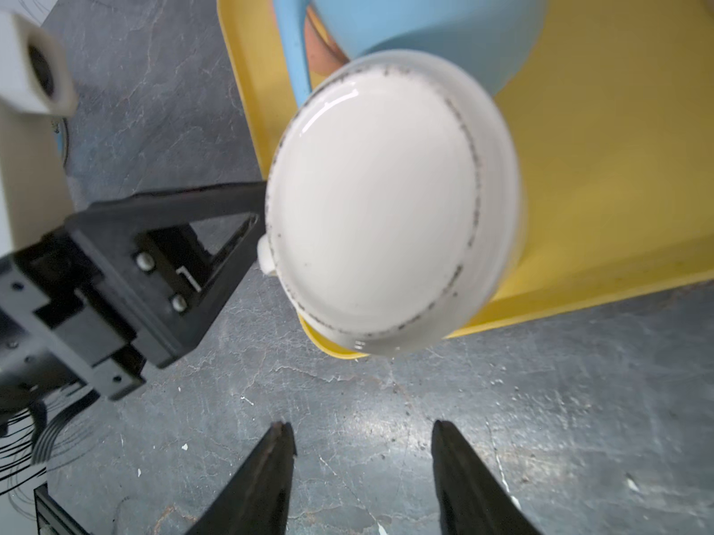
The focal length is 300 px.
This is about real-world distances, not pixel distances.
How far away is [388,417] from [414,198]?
0.14 meters

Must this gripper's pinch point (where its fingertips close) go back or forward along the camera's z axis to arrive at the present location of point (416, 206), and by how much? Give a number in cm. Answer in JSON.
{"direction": "back", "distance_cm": 1.9}

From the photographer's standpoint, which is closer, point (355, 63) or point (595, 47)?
point (355, 63)

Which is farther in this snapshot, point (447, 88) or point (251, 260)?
point (251, 260)

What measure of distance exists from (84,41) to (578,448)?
1.946 feet

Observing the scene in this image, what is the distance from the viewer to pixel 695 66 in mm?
102

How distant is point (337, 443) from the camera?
199 millimetres

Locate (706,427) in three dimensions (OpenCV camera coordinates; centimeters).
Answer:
(12.9, 5.5, 10.8)

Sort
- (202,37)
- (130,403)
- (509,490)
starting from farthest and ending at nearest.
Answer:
(130,403) > (202,37) > (509,490)

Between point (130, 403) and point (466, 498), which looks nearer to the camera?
point (466, 498)

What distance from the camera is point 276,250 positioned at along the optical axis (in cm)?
9.3

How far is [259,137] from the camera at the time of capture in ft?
0.67

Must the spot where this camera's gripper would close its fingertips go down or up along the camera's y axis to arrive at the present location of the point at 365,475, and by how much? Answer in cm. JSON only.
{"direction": "down", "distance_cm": 7.3}

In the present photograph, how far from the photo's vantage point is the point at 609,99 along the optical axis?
114 millimetres

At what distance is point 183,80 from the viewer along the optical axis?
266mm

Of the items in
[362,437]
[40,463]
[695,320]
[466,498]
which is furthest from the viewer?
[40,463]

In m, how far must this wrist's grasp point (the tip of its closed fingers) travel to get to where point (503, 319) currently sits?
0.08

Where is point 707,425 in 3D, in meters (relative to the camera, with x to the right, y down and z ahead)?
(0.129, 0.054, 0.108)

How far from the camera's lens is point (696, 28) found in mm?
101

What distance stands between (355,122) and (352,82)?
0.01m

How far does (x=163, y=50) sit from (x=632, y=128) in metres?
0.36

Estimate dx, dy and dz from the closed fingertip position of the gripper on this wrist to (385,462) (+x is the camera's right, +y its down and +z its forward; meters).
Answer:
(0.017, 0.060, 0.086)

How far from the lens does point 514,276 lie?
135 mm

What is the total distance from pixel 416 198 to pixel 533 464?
0.14 metres

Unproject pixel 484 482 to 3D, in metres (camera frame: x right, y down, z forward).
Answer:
(0.028, 0.044, 0.066)

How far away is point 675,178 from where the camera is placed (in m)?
0.11
